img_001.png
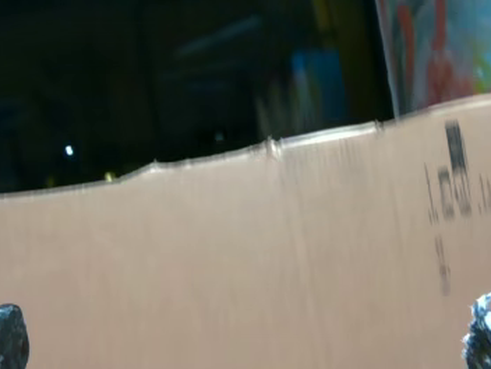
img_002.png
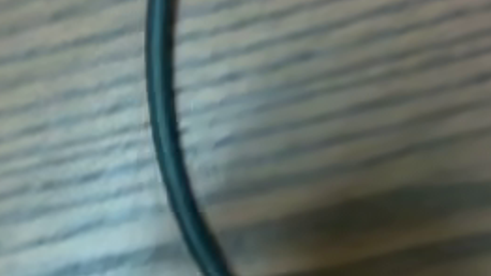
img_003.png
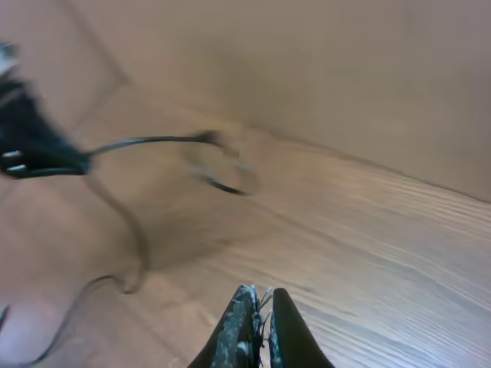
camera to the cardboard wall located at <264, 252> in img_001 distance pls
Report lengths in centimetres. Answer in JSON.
{"estimate_cm": 59.2}
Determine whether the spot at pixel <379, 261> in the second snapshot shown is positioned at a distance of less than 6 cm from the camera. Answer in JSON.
{"estimate": false}
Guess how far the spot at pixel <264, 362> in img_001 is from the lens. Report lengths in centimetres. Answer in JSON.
{"estimate_cm": 59.9}
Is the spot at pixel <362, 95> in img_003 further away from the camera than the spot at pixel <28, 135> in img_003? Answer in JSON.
{"estimate": true}
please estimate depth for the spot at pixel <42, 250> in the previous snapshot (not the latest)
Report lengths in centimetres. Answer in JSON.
{"estimate_cm": 9.9}
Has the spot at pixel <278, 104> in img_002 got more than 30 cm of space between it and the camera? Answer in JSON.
{"estimate": false}
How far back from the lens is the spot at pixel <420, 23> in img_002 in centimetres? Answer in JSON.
{"estimate_cm": 10.7}
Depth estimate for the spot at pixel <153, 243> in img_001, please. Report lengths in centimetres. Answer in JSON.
{"estimate_cm": 57.9}
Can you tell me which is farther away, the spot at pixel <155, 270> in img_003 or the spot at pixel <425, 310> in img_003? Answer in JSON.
{"estimate": "spot at pixel <155, 270> in img_003"}
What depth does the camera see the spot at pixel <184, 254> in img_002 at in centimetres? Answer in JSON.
{"estimate_cm": 10.0}
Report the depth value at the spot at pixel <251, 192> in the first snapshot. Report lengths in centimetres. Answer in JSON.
{"estimate_cm": 58.8}
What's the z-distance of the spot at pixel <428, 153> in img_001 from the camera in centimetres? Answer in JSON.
{"estimate_cm": 60.5}
